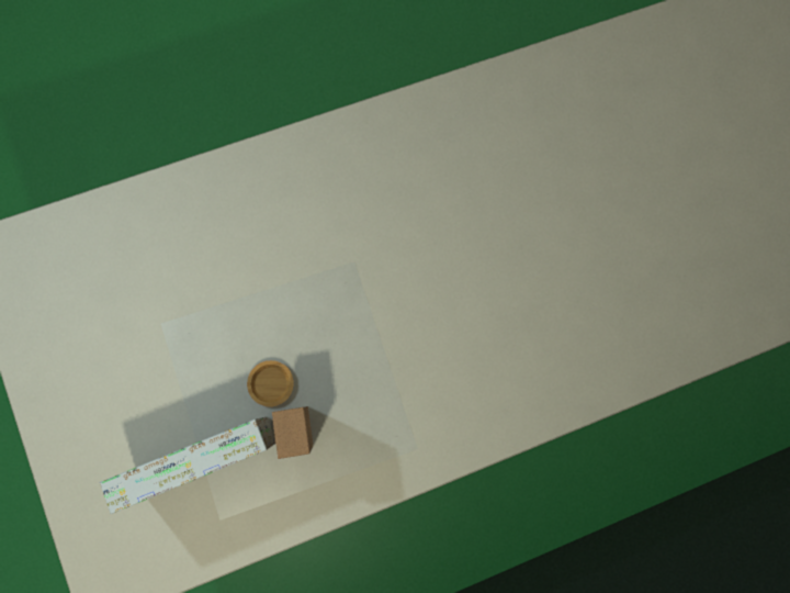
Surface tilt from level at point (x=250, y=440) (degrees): 0°
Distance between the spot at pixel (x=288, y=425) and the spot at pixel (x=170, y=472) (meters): 0.131 m
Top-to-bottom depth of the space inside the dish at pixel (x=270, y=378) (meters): 0.007 m
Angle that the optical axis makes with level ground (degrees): 80°
